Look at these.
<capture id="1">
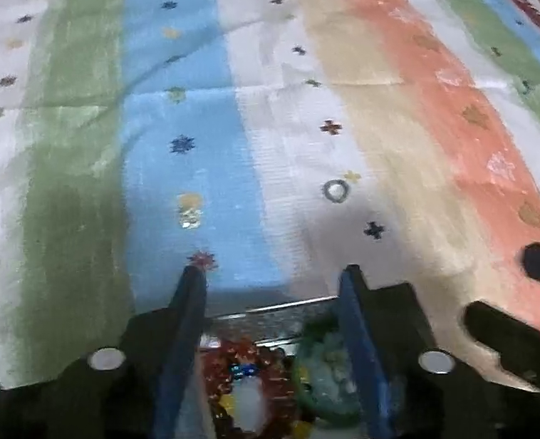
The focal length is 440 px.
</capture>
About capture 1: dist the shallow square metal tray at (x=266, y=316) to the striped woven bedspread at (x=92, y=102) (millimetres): 277
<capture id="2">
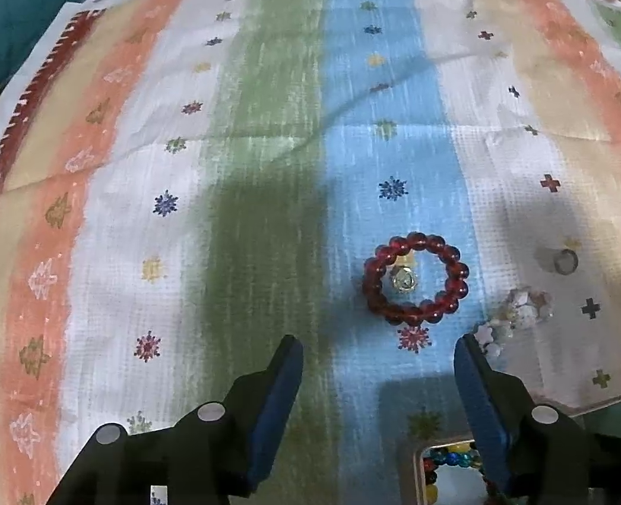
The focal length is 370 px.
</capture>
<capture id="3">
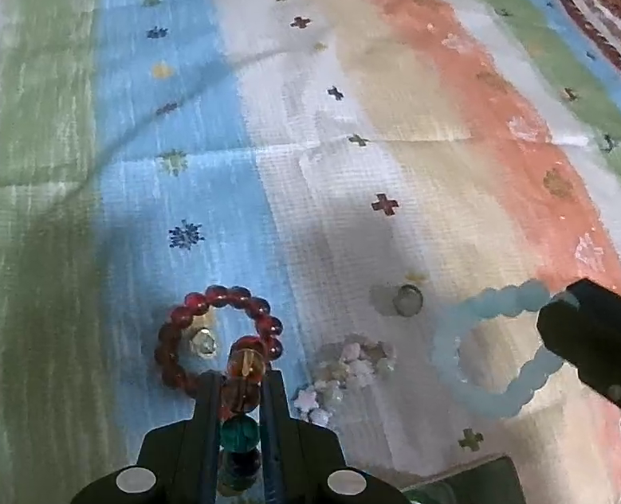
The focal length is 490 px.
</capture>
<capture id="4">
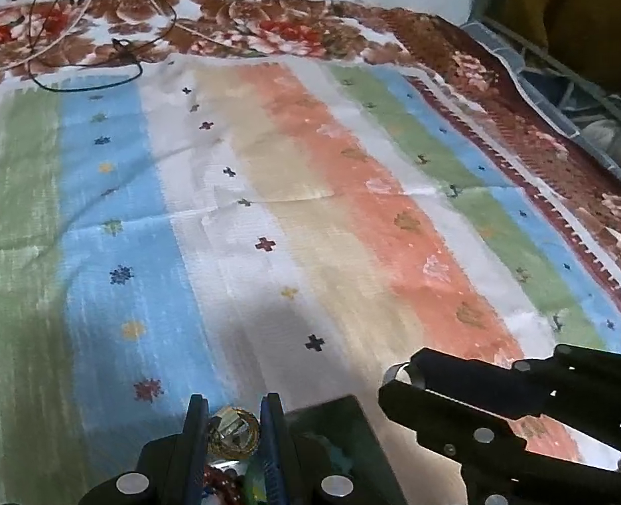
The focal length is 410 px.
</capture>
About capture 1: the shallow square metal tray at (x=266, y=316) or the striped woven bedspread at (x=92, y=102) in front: shallow square metal tray
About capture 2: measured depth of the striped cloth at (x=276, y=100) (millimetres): 329
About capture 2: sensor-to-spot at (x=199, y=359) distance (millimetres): 231
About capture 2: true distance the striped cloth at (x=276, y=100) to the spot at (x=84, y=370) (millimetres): 288
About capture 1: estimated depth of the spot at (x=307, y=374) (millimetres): 290
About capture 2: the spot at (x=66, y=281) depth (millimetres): 266
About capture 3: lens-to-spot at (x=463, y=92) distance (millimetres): 452
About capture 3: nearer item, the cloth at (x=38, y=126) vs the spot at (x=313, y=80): cloth at (x=38, y=126)
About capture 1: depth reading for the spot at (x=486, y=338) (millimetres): 149
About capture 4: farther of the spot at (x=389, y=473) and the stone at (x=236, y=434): spot at (x=389, y=473)
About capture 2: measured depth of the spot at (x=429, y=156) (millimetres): 287
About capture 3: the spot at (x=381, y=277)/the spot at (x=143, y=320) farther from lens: spot at (x=381, y=277)
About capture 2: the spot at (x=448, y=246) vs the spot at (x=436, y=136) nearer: spot at (x=448, y=246)
